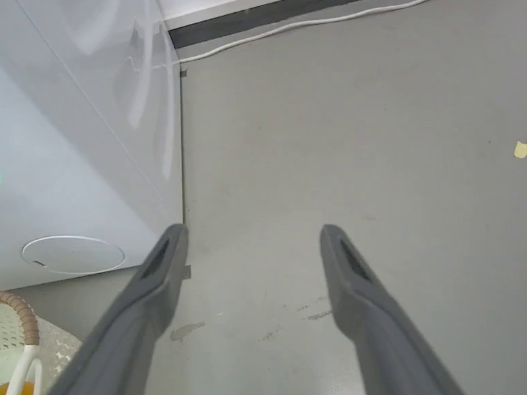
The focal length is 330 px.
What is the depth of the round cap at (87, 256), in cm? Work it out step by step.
Actual size ≈ 11.8 cm
Edges: (22, 256), (124, 256)
Apparent size = 124 − 22 = 102 px
Depth = focal length × actual size / apparent size = 330 × 11.8 / 102 = 38.2 cm
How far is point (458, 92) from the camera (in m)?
0.537
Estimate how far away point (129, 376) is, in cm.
6.5
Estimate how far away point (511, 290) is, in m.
0.379
